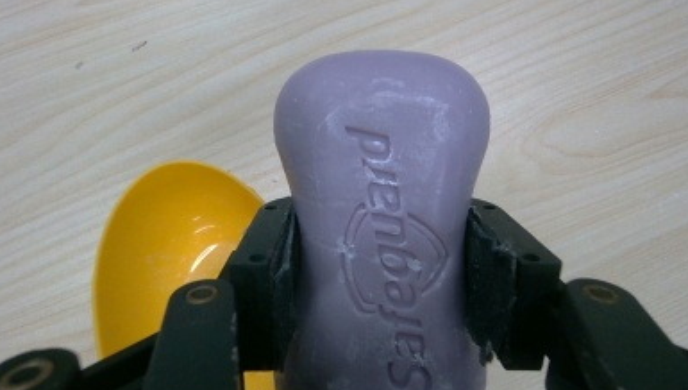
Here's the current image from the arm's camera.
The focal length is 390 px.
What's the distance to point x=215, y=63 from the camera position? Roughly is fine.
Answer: About 8 inches from the camera.
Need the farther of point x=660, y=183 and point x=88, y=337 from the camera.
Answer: Point x=660, y=183 is the more distant one.
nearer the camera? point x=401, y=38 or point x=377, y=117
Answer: Point x=377, y=117 is nearer the lens.
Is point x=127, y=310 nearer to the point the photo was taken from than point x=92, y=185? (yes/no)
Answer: yes
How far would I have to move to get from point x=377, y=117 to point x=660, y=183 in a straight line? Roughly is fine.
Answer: About 8 inches, straight-line.
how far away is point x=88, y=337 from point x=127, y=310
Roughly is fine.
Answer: About 2 inches apart.
